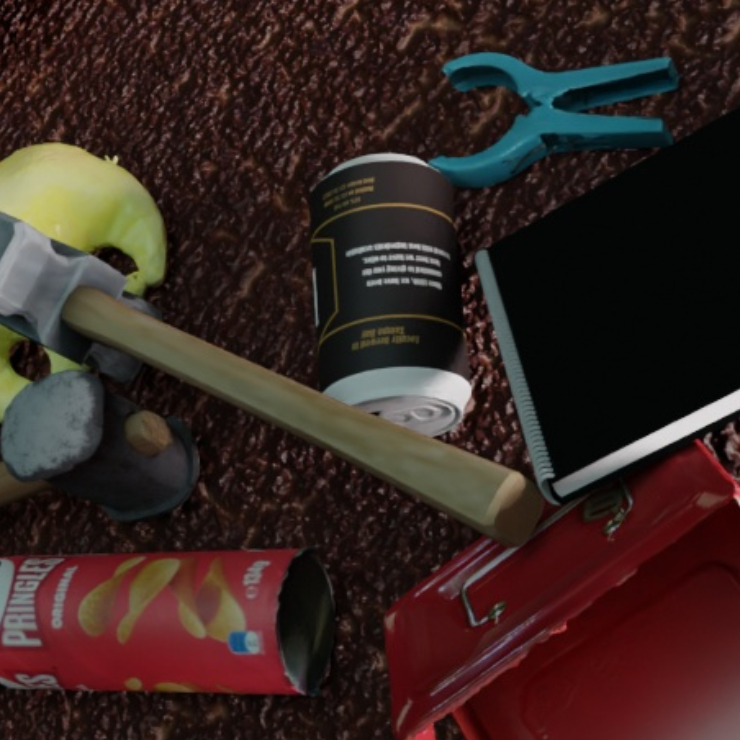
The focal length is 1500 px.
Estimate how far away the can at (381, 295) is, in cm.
72.9
